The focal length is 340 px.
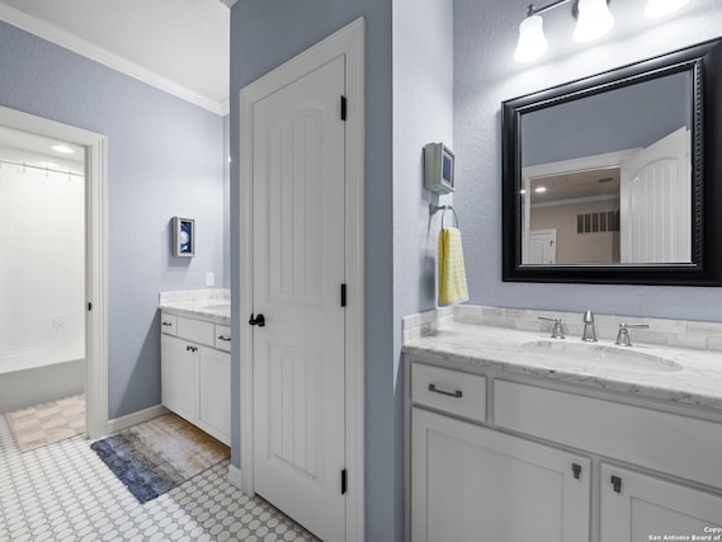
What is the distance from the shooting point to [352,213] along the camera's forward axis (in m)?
1.33

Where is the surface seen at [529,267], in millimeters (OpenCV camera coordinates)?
(770, -17, 1581)

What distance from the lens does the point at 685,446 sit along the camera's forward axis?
84cm

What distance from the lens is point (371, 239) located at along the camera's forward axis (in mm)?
1294

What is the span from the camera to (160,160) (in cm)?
263

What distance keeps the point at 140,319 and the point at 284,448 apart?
1.66 meters

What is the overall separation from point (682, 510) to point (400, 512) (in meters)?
0.83

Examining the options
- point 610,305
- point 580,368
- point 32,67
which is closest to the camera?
point 580,368

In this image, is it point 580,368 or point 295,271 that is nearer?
point 580,368

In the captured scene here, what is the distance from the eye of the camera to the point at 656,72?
130 cm

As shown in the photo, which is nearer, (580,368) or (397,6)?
(580,368)

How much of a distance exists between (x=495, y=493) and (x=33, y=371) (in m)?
3.81

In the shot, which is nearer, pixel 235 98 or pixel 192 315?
pixel 235 98

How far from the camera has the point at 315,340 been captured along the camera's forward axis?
145 centimetres

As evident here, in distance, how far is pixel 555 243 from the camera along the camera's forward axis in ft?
5.03

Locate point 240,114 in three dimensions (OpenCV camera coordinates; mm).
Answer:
(-647, -833, 1792)

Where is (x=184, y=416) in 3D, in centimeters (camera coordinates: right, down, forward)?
(-127, 104, 239)

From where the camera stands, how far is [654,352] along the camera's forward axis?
4.00 ft

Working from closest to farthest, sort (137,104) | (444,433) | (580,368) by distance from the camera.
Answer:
(580,368), (444,433), (137,104)

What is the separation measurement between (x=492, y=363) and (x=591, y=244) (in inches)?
30.8

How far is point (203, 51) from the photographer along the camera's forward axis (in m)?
2.33

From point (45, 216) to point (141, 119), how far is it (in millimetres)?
1552

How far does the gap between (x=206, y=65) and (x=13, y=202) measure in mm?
2173
